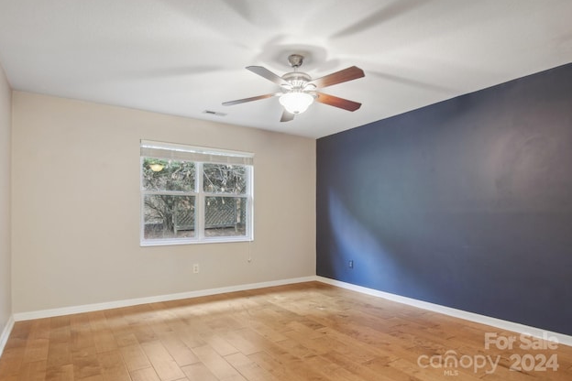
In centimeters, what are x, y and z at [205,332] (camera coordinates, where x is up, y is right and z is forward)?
(-132, -74, 319)

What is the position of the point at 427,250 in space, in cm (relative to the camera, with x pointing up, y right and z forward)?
(-70, 165, 403)

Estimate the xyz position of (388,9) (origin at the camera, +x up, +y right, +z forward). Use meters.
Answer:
(1.11, 0.62, 2.11)

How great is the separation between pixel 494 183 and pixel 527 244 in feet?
2.12

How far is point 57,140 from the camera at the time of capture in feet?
12.3

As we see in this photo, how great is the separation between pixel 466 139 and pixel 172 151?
11.4 ft

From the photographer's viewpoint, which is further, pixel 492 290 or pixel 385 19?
pixel 492 290

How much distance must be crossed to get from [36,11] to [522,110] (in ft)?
12.9

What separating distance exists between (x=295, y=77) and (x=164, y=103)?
1883 millimetres

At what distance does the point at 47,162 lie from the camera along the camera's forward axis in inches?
145

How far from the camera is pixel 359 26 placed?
2.30 meters

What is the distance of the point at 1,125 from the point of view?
9.61 ft

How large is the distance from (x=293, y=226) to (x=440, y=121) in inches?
104

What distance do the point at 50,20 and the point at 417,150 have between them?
3.74m

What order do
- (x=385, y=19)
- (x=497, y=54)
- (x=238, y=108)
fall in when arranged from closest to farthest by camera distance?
(x=385, y=19) < (x=497, y=54) < (x=238, y=108)

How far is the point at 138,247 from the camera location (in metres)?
4.17

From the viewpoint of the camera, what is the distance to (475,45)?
257cm

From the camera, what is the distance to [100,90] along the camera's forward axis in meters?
3.53

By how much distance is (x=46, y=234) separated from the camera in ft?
12.0

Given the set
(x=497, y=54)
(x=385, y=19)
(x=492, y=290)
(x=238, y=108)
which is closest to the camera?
(x=385, y=19)

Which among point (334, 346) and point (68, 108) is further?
point (68, 108)

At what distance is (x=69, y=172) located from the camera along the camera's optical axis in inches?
149

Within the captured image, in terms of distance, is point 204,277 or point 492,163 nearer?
point 492,163
